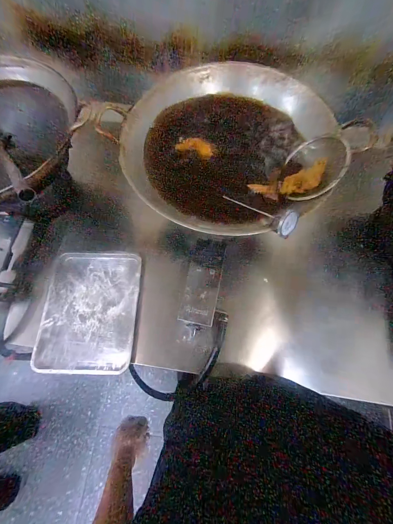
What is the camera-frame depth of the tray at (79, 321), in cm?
64.6
